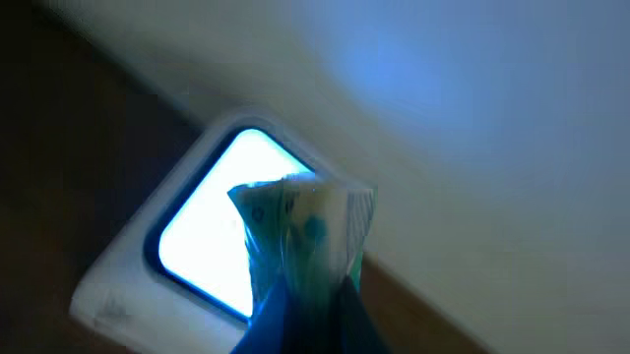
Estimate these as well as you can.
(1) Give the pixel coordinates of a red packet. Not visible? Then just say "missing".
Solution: missing
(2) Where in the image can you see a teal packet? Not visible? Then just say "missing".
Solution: (x=306, y=231)
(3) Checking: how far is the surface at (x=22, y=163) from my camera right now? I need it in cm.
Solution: Approximately 16.8cm
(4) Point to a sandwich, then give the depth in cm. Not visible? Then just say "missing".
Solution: missing
